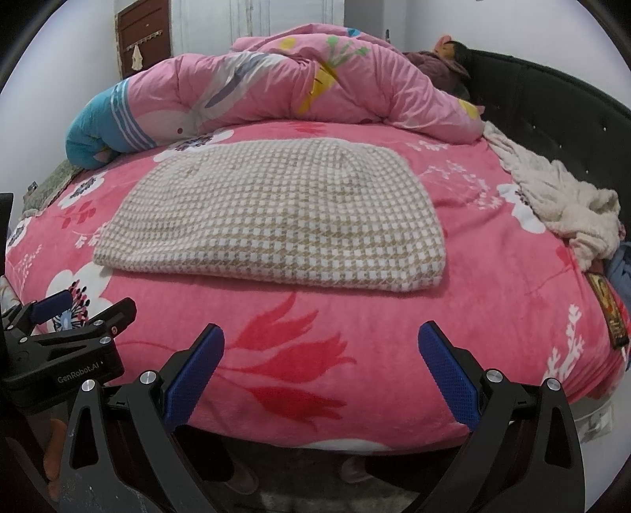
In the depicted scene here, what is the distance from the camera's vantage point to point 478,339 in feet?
0.63

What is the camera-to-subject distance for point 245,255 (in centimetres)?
22.6

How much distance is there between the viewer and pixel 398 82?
1.753 feet

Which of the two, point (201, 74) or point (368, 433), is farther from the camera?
point (201, 74)

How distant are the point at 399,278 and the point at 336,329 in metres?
0.08

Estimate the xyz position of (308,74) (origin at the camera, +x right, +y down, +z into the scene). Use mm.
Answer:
(-37, -501, 525)

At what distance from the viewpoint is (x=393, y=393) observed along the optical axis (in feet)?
0.56

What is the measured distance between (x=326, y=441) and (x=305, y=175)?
0.955 ft

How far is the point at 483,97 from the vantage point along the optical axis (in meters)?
0.76

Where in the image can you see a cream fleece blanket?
(564,201)

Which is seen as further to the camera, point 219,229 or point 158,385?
point 219,229

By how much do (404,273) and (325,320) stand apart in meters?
0.09

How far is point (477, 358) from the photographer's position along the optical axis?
0.18m

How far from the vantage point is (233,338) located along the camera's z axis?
0.20 m

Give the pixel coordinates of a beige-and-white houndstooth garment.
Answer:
(276, 221)

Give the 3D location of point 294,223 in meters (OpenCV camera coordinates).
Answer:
(-0.028, -0.035, 0.244)

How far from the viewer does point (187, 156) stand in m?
0.38

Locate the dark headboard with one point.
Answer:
(552, 118)

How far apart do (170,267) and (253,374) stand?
0.15 meters

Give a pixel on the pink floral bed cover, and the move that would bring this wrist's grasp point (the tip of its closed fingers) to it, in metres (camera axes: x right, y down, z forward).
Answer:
[493, 276], offset (0.206, -0.015, 0.112)

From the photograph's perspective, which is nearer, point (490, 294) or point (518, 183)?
point (490, 294)
